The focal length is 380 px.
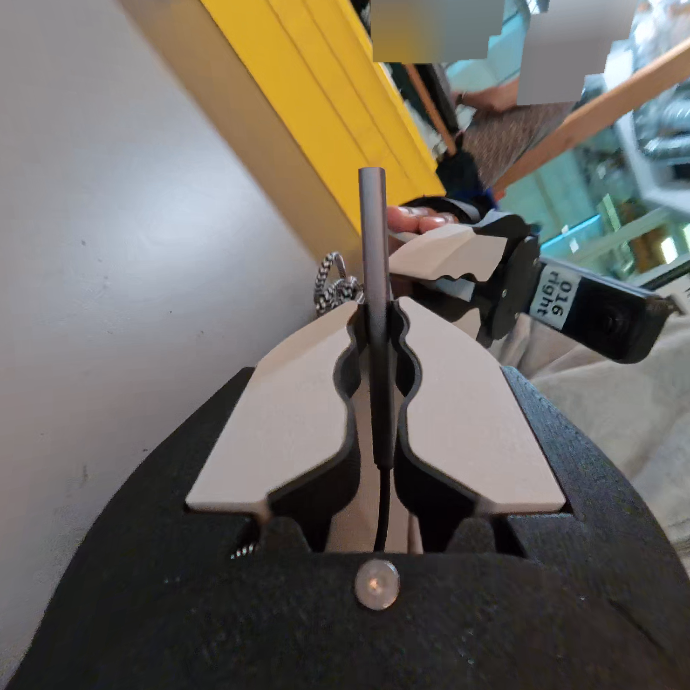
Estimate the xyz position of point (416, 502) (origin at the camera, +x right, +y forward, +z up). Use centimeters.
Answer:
(1.4, 7.4, -3.1)

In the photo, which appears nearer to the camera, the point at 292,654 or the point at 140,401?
the point at 292,654

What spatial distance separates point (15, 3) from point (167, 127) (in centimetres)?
6.5

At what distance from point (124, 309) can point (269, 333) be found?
7.3 cm

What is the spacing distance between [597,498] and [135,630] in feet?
0.228

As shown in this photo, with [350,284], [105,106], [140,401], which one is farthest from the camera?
[350,284]

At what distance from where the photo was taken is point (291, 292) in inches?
9.49

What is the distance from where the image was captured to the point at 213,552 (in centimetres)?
6.1

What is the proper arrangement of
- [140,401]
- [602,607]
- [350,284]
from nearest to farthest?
[602,607]
[140,401]
[350,284]

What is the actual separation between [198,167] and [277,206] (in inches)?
2.72

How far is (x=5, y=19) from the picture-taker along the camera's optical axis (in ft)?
0.506

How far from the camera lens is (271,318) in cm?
21.2

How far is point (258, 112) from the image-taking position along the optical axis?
12.83 inches

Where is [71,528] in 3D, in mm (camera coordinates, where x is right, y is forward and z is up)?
(-67, 104, -45)

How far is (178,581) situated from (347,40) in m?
0.391

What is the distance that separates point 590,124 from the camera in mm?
2265

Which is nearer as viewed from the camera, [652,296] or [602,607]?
[602,607]

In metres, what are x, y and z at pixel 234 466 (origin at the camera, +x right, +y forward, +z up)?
(-0.020, 0.073, -0.022)

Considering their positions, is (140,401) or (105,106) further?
(105,106)

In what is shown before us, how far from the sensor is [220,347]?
0.562ft

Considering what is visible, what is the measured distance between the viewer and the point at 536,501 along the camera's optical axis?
6.2cm

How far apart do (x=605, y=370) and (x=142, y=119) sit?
390 millimetres

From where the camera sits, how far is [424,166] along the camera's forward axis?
0.356 meters
